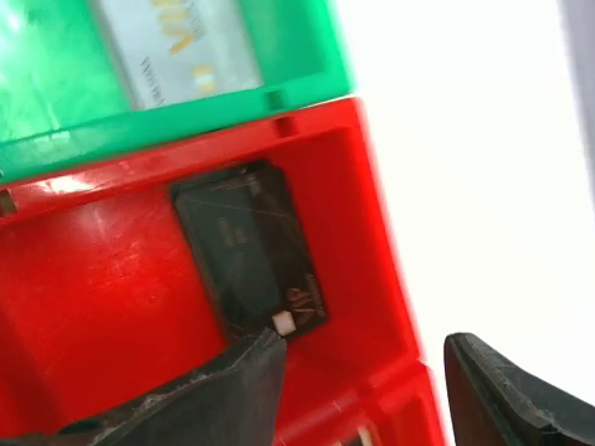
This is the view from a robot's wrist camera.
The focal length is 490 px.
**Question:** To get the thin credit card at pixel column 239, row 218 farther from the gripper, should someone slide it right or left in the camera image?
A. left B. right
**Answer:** A.

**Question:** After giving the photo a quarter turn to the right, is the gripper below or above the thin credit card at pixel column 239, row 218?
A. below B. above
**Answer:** A.

